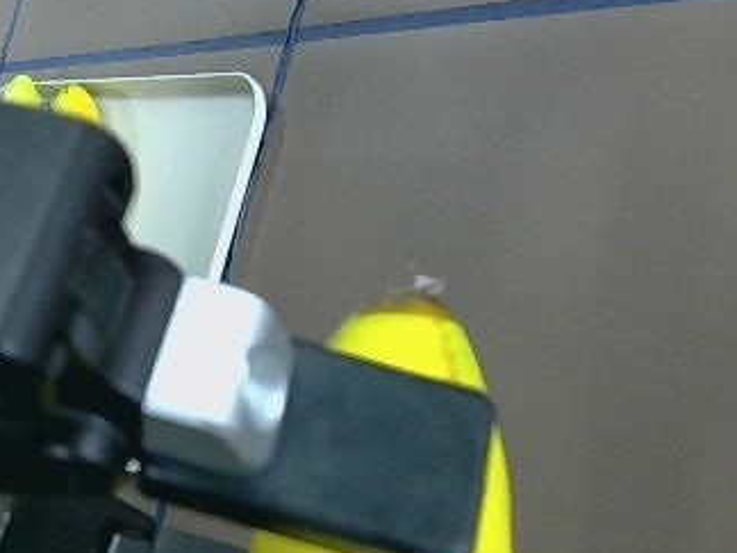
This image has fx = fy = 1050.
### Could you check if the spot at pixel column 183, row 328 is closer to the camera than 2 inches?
nope

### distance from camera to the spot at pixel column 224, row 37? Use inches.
It's roughly 28.4 inches from the lens.

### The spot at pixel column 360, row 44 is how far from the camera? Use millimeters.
624 millimeters or so.

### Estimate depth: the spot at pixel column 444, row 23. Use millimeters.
Depth: 584 millimeters.

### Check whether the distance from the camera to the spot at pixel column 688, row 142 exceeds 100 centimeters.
nope

